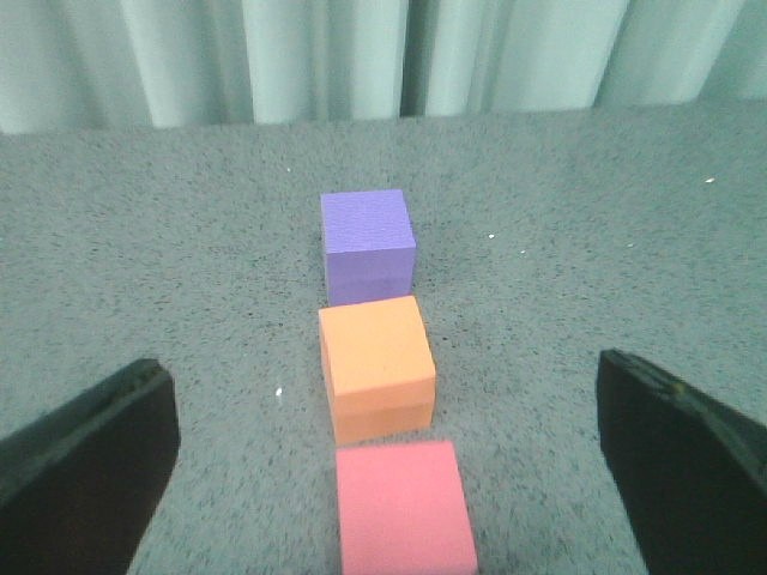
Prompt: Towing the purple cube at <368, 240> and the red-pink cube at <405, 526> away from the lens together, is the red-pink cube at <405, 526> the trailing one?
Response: yes

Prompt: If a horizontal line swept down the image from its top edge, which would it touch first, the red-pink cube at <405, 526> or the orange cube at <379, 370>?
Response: the orange cube

